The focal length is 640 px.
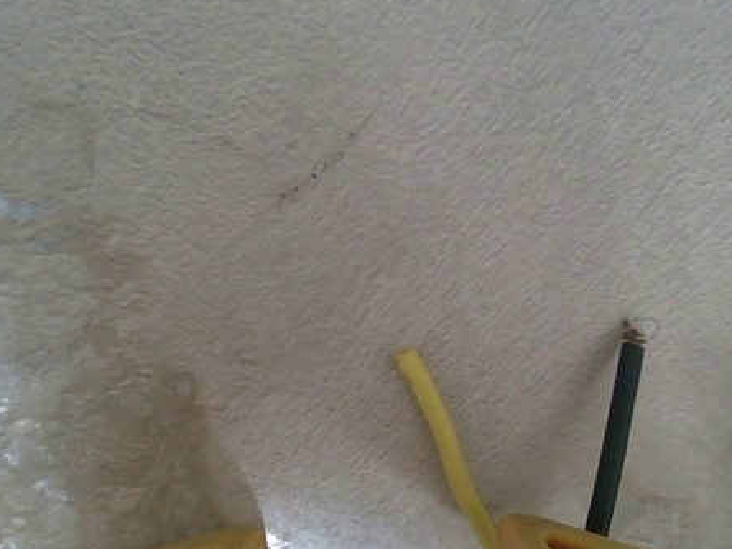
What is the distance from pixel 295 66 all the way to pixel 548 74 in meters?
0.03

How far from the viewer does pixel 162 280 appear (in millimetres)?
80

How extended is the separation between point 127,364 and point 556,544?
2.35 inches

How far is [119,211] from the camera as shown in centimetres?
7.7

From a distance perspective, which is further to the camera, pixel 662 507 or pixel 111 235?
pixel 662 507

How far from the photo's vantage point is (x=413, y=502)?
0.09m

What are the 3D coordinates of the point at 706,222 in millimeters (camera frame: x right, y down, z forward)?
(49, -7, 93)

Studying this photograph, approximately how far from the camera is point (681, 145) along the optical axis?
8.9 centimetres

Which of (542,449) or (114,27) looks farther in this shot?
(542,449)

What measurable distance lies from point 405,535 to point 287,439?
2.5 centimetres

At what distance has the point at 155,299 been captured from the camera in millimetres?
80

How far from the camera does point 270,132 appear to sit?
0.258ft

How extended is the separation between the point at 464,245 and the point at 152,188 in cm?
4.0

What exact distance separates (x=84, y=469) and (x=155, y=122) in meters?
0.05

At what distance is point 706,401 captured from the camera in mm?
100

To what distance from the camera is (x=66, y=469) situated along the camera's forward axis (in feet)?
0.27

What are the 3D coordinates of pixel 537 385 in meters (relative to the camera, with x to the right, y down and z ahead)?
(0.025, 0.016, 0.094)

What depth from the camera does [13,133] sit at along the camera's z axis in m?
0.07

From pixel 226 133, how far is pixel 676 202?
6.3 cm

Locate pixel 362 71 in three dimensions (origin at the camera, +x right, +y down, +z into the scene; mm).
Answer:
(0, -24, 79)

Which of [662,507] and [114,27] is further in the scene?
[662,507]
